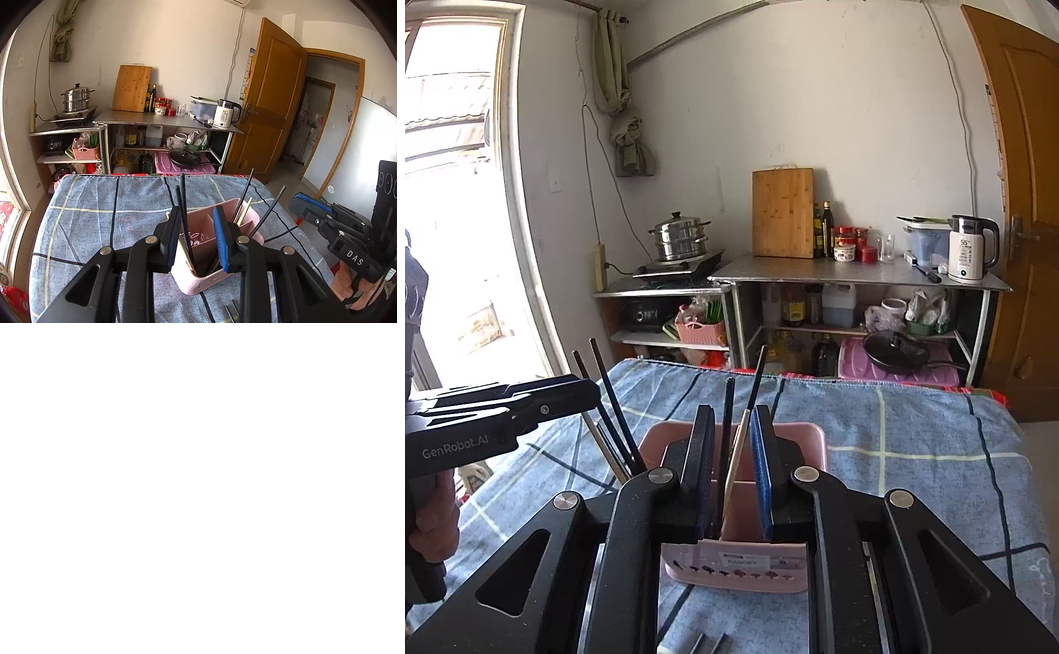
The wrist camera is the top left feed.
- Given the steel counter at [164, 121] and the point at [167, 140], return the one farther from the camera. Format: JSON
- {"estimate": "point at [167, 140]"}
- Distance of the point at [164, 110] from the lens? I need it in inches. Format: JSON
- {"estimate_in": 48.6}
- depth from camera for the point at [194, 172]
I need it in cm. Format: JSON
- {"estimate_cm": 130.2}
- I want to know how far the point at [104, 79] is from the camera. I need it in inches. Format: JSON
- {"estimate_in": 40.1}
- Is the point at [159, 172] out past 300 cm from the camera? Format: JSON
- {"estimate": false}
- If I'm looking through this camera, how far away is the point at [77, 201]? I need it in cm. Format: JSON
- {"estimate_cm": 32.3}
